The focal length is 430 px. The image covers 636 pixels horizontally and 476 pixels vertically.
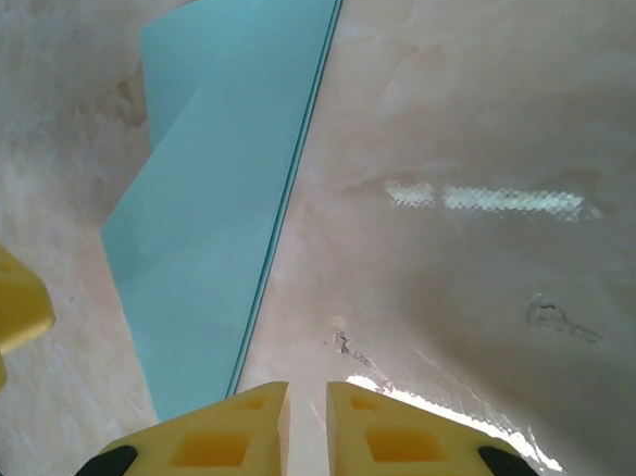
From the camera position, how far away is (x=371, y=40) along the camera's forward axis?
11.2 centimetres

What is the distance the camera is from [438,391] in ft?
0.355

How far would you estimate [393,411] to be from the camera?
0.075m

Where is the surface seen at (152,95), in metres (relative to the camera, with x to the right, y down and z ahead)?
(-0.066, -0.057, 0.169)

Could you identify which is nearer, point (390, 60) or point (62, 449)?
point (390, 60)

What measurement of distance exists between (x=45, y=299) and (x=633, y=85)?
14.8 centimetres

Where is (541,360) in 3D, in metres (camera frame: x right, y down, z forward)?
(0.049, 0.027, 0.094)

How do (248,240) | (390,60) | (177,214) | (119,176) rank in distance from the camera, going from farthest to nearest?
(119,176) > (177,214) > (248,240) > (390,60)

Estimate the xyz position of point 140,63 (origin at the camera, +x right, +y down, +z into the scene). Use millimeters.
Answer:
(-72, -71, 172)

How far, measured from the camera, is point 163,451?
0.062 meters

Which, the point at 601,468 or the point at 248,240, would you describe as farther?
the point at 248,240

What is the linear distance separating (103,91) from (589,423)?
0.698 feet

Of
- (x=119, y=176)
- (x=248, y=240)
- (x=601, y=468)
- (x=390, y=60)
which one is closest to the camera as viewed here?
(x=601, y=468)

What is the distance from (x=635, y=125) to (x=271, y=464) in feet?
0.288

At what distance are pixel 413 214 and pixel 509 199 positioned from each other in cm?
2.3

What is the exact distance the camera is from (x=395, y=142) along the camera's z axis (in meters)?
0.110

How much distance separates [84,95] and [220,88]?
3.90 inches

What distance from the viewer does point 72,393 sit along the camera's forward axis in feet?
0.787

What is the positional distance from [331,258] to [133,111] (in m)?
0.115

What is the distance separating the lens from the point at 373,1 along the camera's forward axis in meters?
0.110

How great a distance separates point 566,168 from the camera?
0.088 meters

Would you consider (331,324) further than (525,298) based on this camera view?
Yes

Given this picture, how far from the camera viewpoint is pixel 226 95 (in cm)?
14.4
